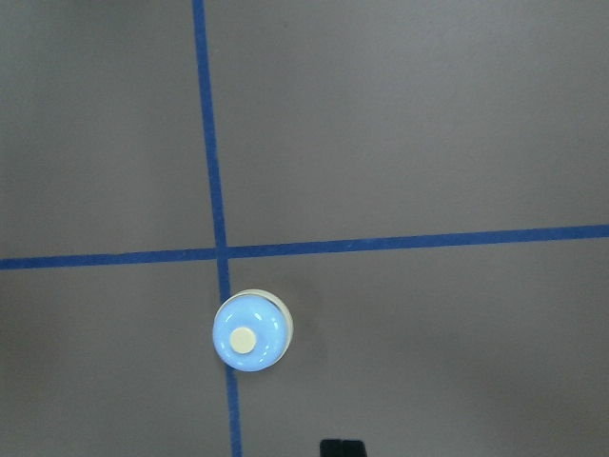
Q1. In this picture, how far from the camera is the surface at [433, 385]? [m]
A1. 0.357 metres

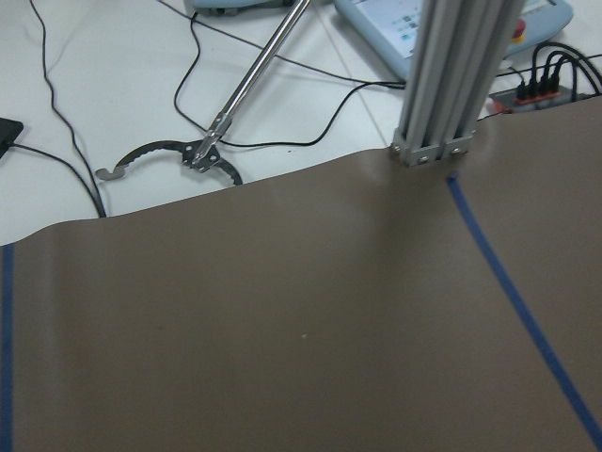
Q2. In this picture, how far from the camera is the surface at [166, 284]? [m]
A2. 0.363 metres

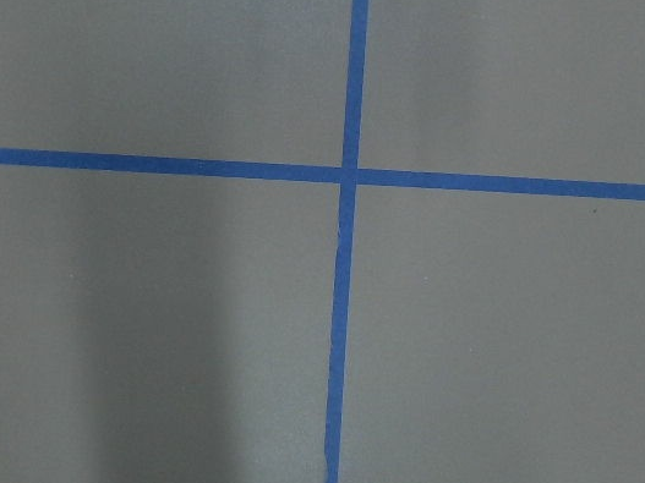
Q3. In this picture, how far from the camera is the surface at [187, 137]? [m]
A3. 0.353 metres

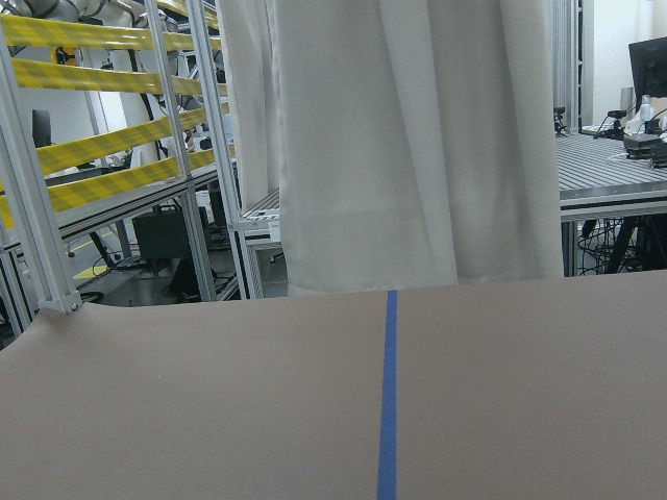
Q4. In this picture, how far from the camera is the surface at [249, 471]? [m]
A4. 0.291 metres

